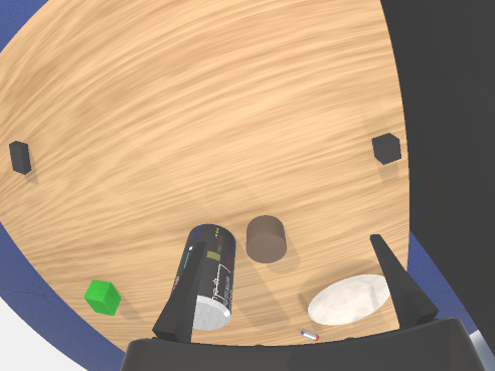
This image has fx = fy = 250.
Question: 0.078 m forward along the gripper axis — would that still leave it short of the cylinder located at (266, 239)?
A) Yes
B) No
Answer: A

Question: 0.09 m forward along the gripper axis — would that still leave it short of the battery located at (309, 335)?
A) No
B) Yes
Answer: B

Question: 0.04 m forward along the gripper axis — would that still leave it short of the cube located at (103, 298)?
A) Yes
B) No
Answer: A

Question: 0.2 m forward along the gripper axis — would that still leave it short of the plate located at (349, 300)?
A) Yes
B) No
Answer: B

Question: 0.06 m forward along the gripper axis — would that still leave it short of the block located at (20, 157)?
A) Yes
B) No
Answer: A

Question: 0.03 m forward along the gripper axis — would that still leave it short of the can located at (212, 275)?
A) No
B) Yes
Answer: B

